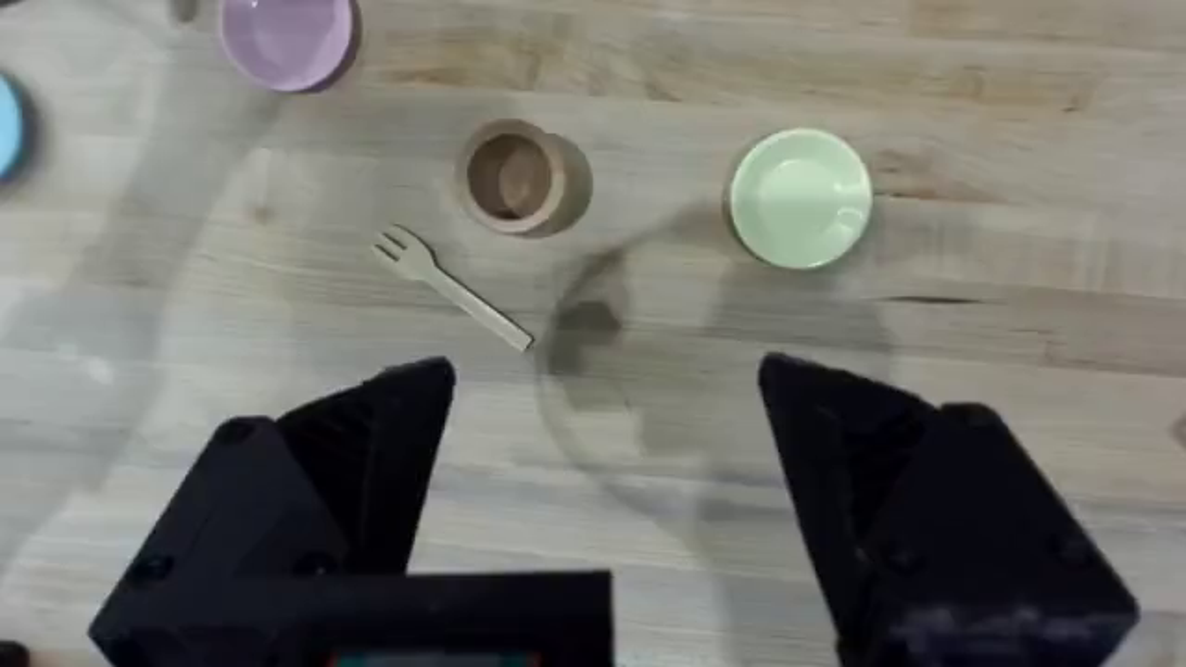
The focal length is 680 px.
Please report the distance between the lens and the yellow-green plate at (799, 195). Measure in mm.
393 mm
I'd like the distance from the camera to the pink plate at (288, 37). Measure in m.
0.400 m
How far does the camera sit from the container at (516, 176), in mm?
394 mm
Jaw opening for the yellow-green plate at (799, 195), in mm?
81 mm
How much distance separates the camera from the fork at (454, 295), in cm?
41.2 cm
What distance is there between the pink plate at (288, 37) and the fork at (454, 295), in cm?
18.0 cm
